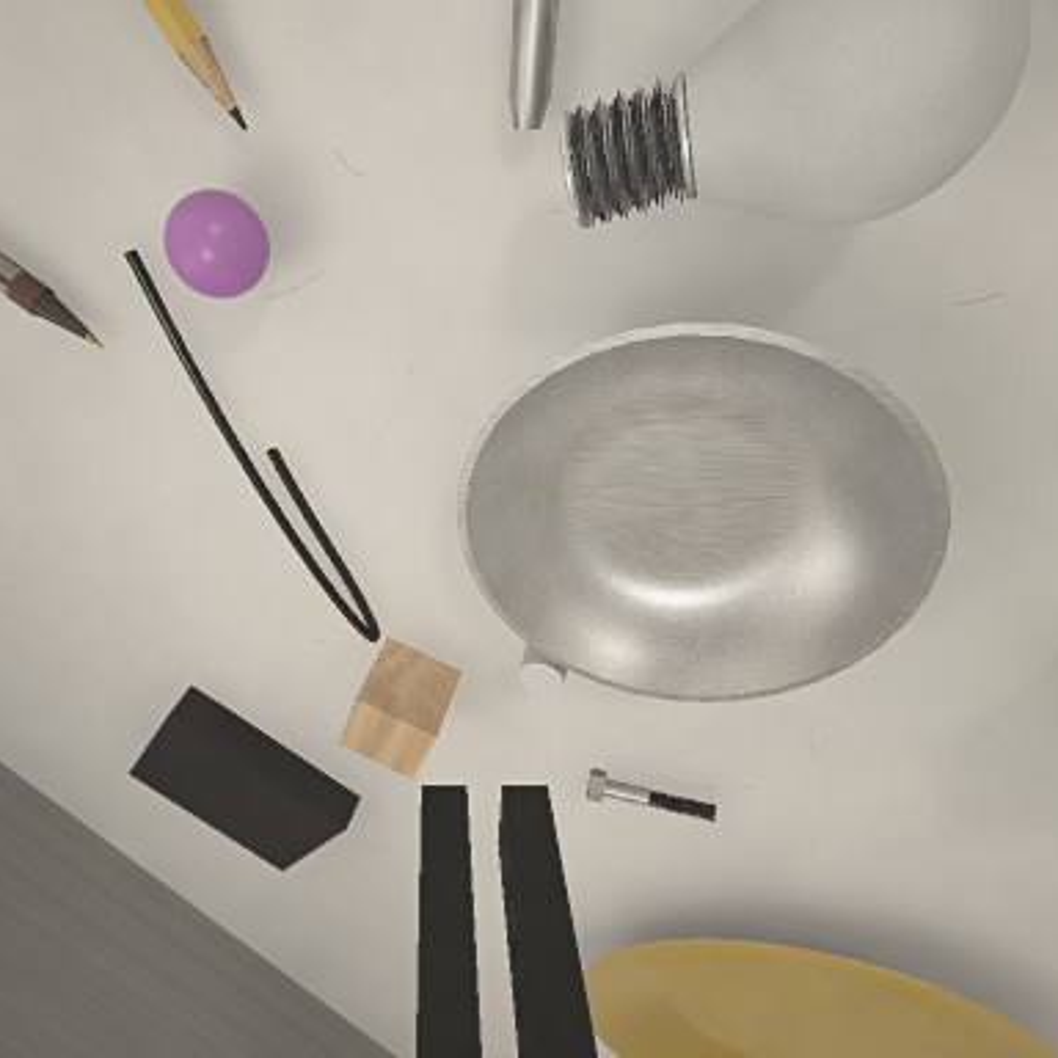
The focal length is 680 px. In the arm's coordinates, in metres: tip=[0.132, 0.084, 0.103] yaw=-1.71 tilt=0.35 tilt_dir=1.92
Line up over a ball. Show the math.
Ball: at (216, 243)
Going straight down, the gripper lands at: (574, 480)
Error right in the image ≈ -0.107 m
Error up in the image ≈ 0.073 m
Image right, in the arm's axes = (cos(yaw), sin(yaw)) = (cos(-1.71), sin(-1.71)) = (-0.139, -0.990)
Image up, in the arm's axes = (-sin(yaw), cos(yaw)) = (0.990, -0.139)
Move = error right * image right + error up * image up = -0.107 * (-0.139, -0.990) + 0.073 * (0.990, -0.139) = (0.087, 0.096) m
Target = tip + move = (0.132, 0.084) + (0.087, 0.096) = (0.219, 0.180) m
Length of the move = sqrt(0.087^2 + 0.096^2) = 0.130 m
Already lined up (within 0.02 m)? 0.130 >= 0.02, so no
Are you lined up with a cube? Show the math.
Cube: at (400, 709)
Going straight down, the gripper lands at: (574, 480)
Error right in the image ≈ -0.056 m
Error up in the image ≈ -0.108 m
Image right, in the arm's axes = (cos(yaw), sin(yaw)) = (cos(-1.71), sin(-1.71)) = (-0.139, -0.990)
Image up, in the arm's axes = (-sin(yaw), cos(yaw)) = (0.990, -0.139)
Move = error right * image right + error up * image up = -0.056 * (-0.139, -0.990) + (-0.108) * (0.990, -0.139) = (-0.099, 0.070) m
Target = tip + move = (0.132, 0.084) + (-0.099, 0.070) = (0.033, 0.154) m
Length of the move = sqrt((-0.099)^2 + 0.070^2) = 0.121 m
Lined up (within 0.02 m)? 0.121 >= 0.02, so no
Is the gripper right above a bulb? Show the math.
Bulb: at (808, 111)
Going straight down, the gripper lands at: (574, 480)
Error right in the image ≈ 0.034 m
Error up in the image ≈ 0.112 m
Image right, in the arm's axes = (cos(yaw), sin(yaw)) = (cos(-1.71), sin(-1.71)) = (-0.139, -0.990)
Image up, in the arm's axes = (-sin(yaw), cos(yaw)) = (0.990, -0.139)
Move = error right * image right + error up * image up = 0.034 * (-0.139, -0.990) + 0.112 * (0.990, -0.139) = (0.106, -0.049) m
Target = tip + move = (0.132, 0.084) + (0.106, -0.049) = (0.238, 0.035) m
Length of the move = sqrt(0.106^2 + (-0.049)^2) = 0.117 m
Lined up (within 0.02 m)? 0.117 >= 0.02, so no
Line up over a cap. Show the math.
Cap: at (541, 673)
Going straight down, the gripper lands at: (574, 480)
Error right in the image ≈ 0.000 m
Error up in the image ≈ -0.076 m
Image right, in the arm's axes = (cos(yaw), sin(yaw)) = (cos(-1.71), sin(-1.71)) = (-0.139, -0.990)
Image up, in the arm's axes = (-sin(yaw), cos(yaw)) = (0.990, -0.139)
Move = error right * image right + error up * image up = 0.000 * (-0.139, -0.990) + (-0.076) * (0.990, -0.139) = (-0.075, 0.011) m
Target = tip + move = (0.132, 0.084) + (-0.075, 0.011) = (0.057, 0.095) m
Length of the move = sqrt((-0.075)^2 + 0.011^2) = 0.076 m
Already lined up (within 0.02 m)? 0.076 >= 0.02, so no
